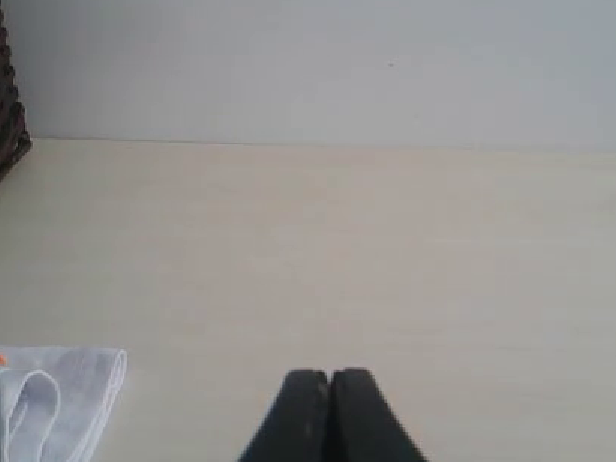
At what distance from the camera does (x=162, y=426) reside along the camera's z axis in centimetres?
36.9

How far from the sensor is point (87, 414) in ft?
1.23

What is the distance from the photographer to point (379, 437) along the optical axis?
0.09 m

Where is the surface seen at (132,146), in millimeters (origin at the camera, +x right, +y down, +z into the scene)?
(-154, -74, 650)

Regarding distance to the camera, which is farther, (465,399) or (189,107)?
(189,107)

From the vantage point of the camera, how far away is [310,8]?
23.54 inches

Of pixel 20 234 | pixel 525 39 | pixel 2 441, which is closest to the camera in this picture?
pixel 2 441

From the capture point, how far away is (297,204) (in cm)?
56.9

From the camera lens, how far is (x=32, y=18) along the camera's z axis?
60.4 cm

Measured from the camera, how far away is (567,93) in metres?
0.64

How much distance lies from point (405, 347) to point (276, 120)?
11.48 inches

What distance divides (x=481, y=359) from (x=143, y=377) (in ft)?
0.62

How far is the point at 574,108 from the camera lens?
2.132 ft

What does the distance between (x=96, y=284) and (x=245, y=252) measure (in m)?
0.10

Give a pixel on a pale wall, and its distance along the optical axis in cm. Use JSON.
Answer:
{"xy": [373, 6], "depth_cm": 59.8}

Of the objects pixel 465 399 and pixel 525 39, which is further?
pixel 525 39

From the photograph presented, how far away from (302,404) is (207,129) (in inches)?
22.62

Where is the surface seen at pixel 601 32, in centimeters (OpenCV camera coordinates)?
(24.4, -16.5, 61.0)
